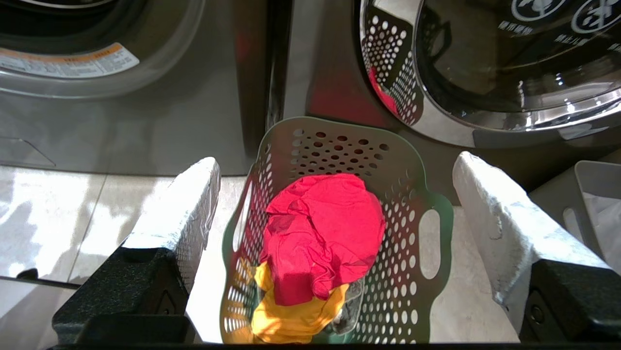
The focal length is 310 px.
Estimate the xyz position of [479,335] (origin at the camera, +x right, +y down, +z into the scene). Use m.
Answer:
(0.383, 0.368, 0.720)

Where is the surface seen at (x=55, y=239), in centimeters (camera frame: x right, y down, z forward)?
(-54.9, 13.8, 66.8)

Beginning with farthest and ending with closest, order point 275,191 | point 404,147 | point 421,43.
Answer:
1. point 275,191
2. point 404,147
3. point 421,43

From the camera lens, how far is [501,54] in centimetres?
41.4

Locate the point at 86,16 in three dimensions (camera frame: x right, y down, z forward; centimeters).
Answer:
(-34.7, -24.2, 48.2)

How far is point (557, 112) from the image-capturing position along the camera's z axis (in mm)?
492

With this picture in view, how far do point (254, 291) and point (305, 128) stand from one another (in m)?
0.34

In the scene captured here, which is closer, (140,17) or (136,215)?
(140,17)

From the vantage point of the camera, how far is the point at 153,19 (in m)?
0.43

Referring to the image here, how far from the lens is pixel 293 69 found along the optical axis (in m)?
0.47

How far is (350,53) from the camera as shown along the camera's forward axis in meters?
0.42

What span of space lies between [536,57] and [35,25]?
718 mm

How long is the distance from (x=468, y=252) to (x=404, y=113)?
19.12 inches

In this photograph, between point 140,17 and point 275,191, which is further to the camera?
point 275,191

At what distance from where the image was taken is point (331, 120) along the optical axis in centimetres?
54.1

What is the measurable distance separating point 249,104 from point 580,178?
25.69 inches

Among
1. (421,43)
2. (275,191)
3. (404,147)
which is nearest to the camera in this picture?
(421,43)

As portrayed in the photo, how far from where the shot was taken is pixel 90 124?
0.57 metres

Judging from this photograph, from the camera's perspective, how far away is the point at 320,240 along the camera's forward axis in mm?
595

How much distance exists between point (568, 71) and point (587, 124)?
107mm

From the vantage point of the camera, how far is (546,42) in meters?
0.39

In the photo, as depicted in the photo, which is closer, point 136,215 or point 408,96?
point 408,96

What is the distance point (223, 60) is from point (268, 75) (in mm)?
90
